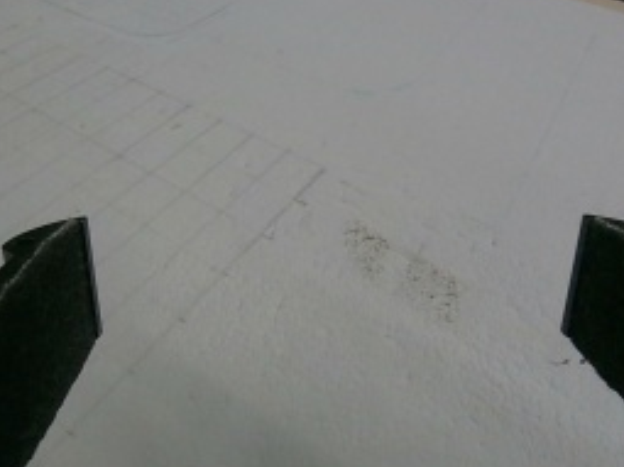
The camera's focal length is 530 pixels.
Prompt: Estimate how far from the lens the spot at [590, 91] is. Report lengths in cm. A rough figure will do.
Response: 30 centimetres

Prompt: What's the camera depth reading for the spot at [461, 174] in cm? A rough figure will do.
Response: 24 centimetres

Prompt: How far into the scene is the spot at [466, 123], counting from the camera in cm? A rough figure will do.
Response: 27 centimetres

Prompt: How far do you reckon the spot at [380, 18] is from the spot at [461, 174] in cm? A rough figure will do.
Response: 15 centimetres

Prompt: If I'm looking through this camera, how far away is the spot at [378, 172] in cm? A rough figure will do.
Response: 24 centimetres

Prompt: the depth at the spot at [603, 45] in cm? A rough figure will do.
Response: 34 centimetres

